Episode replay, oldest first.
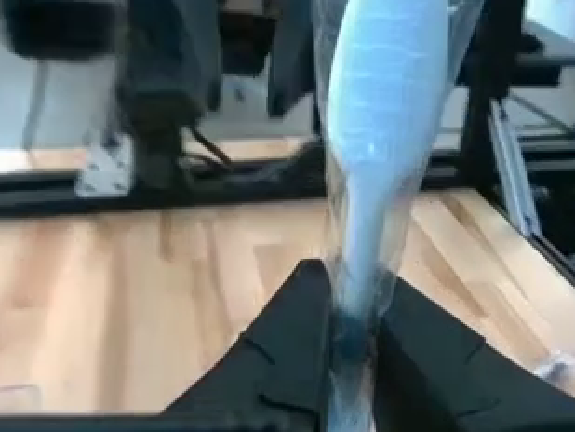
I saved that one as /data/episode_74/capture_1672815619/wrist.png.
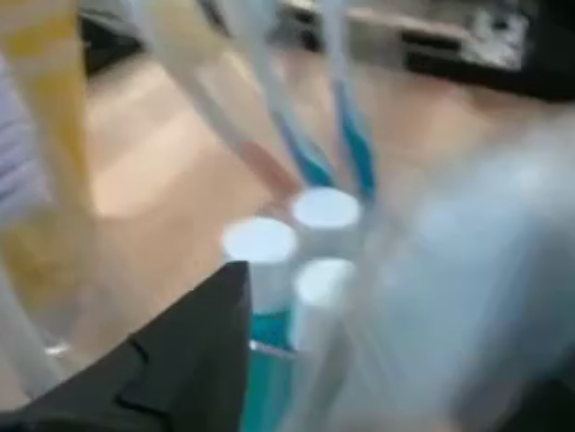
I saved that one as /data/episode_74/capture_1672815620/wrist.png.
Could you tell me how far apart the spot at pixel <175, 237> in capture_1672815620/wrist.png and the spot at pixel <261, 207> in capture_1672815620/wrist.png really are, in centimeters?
5.9 centimetres

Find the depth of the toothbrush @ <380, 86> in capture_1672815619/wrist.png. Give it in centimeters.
8.2 centimetres

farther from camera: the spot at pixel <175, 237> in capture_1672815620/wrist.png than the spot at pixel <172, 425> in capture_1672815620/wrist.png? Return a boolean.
true

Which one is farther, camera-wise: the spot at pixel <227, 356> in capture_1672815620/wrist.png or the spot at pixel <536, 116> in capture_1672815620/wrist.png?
the spot at pixel <536, 116> in capture_1672815620/wrist.png

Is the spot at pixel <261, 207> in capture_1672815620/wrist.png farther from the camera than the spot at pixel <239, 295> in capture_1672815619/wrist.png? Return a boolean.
false

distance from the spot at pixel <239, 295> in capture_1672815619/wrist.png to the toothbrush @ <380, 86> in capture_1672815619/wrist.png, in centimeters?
45.6 centimetres

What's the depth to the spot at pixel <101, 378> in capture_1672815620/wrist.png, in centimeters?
6.6 centimetres

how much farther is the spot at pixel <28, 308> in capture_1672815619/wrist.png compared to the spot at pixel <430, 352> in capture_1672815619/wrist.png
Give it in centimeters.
42.7 centimetres

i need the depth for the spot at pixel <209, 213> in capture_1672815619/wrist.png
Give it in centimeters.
65.2 centimetres

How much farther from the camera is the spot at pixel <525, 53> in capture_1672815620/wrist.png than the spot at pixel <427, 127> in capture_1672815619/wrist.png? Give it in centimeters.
42.0 centimetres

